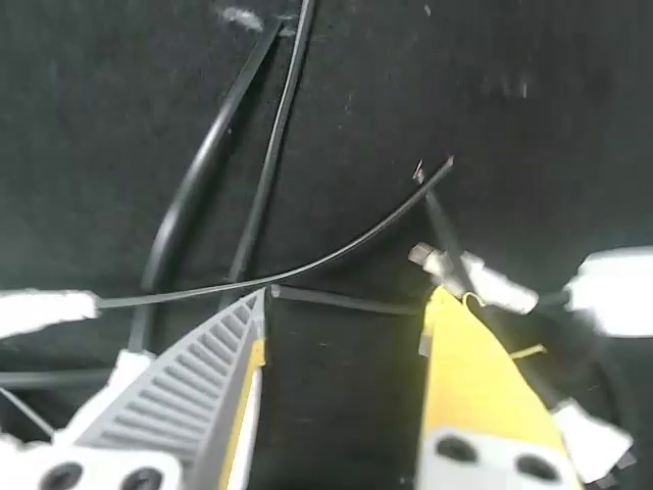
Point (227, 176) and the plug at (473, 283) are 0.101 metres apart.
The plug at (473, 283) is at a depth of 0.178 metres.
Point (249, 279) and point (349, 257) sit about 0.038 metres from each other.
